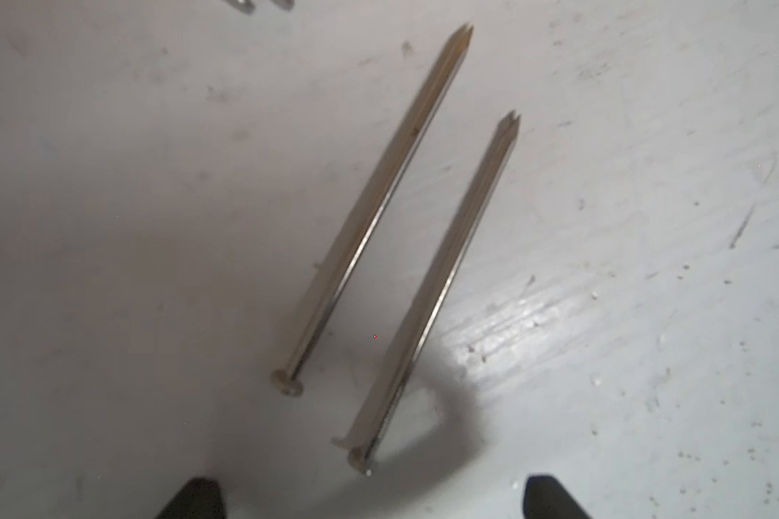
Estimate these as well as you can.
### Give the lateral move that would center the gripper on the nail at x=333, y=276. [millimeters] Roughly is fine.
The left/right displacement of the nail at x=333, y=276 relative to the tool tip is 9 millimeters left.

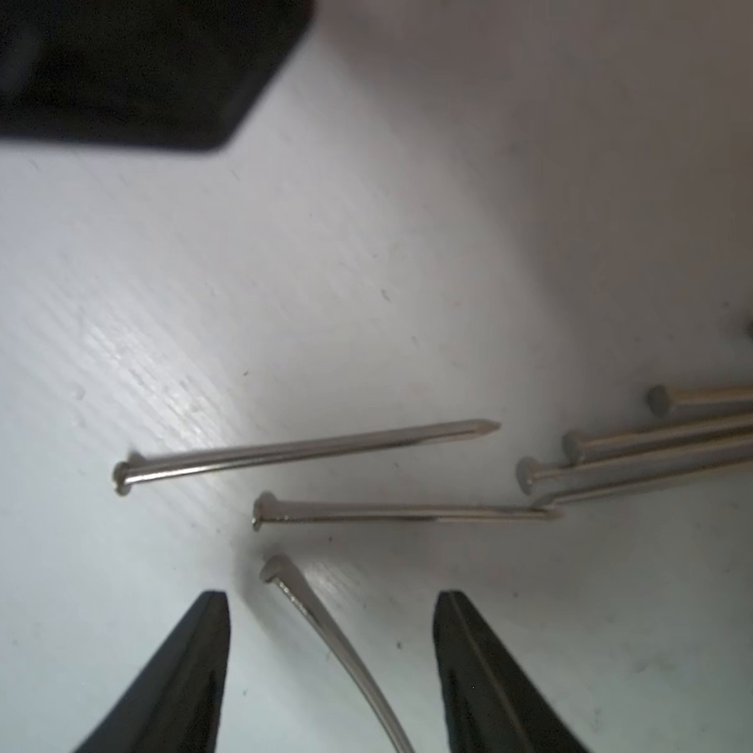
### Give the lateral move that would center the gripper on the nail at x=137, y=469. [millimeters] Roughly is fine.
The left/right displacement of the nail at x=137, y=469 relative to the tool tip is 45 millimeters left.

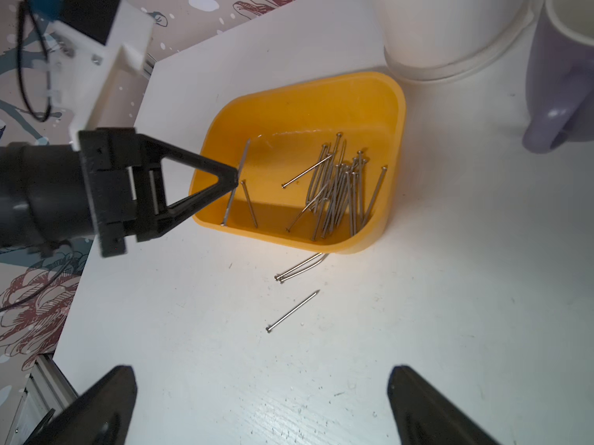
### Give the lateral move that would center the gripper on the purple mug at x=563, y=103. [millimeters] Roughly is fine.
The left/right displacement of the purple mug at x=563, y=103 relative to the tool tip is 162 millimeters right.

